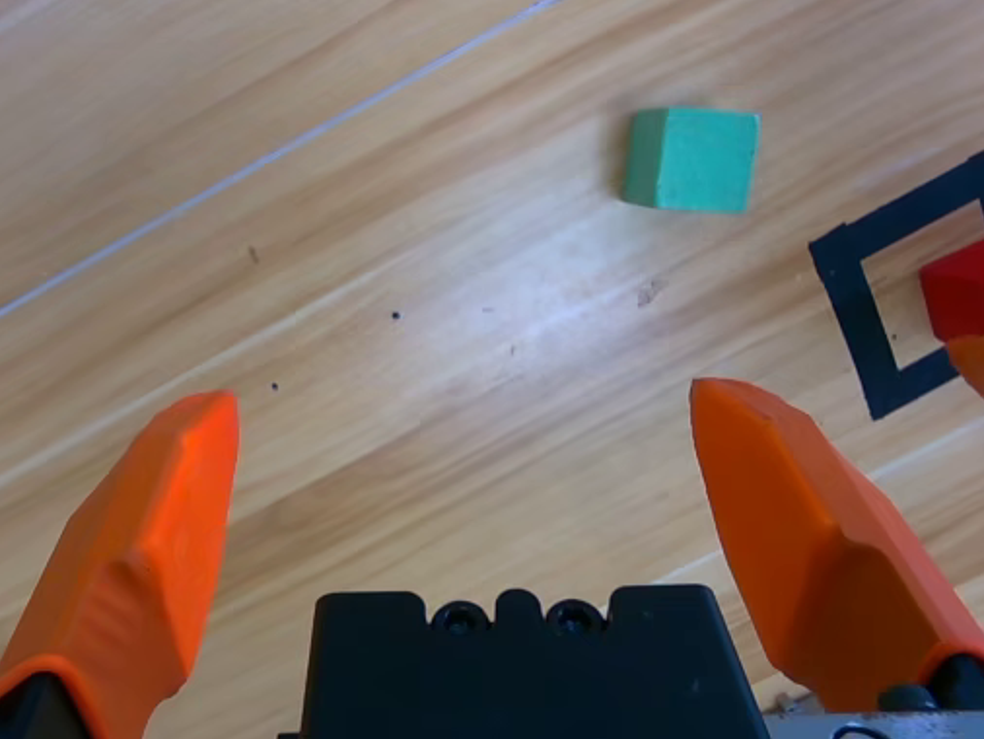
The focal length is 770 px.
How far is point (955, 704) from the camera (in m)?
0.076
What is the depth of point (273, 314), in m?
0.355
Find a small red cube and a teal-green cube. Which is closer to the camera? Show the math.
Small red cube: at (953, 279), depth ≈ 34.7 cm
Teal-green cube: at (695, 156), depth ≈ 30.7 cm
Compare the depths: 30.7 < 34.7
Closer to the camera: teal-green cube
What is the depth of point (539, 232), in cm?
35.3
